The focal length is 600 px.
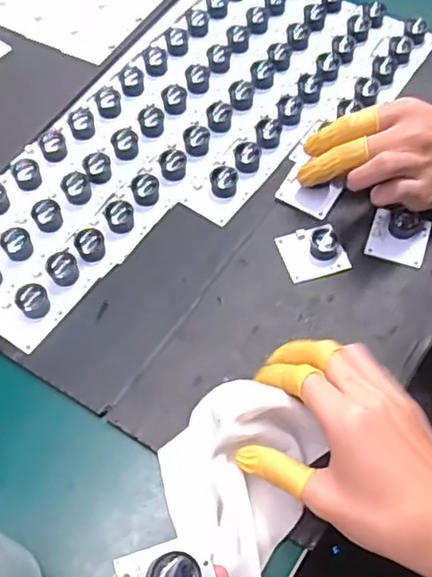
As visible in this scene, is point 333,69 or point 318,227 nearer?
point 318,227

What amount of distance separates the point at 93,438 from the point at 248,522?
0.398 ft

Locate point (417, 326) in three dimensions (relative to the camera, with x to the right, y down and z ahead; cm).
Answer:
(14.8, 2.9, 43.6)

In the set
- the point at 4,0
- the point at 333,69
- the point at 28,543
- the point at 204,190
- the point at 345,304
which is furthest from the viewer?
the point at 4,0

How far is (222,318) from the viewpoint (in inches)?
17.32

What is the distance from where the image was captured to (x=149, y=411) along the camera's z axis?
0.396 metres

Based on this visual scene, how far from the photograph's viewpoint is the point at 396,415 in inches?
12.58

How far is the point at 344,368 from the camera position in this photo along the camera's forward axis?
1.120 ft

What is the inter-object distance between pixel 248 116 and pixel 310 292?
183 millimetres

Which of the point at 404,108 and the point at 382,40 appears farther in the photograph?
the point at 382,40

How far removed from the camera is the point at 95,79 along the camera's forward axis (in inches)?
22.59

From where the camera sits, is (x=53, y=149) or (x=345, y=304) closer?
(x=345, y=304)

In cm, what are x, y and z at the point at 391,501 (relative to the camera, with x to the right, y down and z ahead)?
(9.1, 11.0, 29.4)

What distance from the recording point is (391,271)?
0.462 m

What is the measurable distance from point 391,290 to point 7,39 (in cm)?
44.0

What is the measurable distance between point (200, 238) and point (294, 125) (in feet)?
0.462

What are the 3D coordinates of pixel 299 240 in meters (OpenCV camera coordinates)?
(0.065, -0.036, 0.473)

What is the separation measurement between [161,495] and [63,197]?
25.5cm

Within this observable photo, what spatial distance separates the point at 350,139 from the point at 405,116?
41 millimetres

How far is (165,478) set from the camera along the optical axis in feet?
1.205

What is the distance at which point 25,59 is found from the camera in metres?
0.605

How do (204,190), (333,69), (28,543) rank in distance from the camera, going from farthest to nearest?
(333,69) → (204,190) → (28,543)

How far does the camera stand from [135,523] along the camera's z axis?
357 millimetres
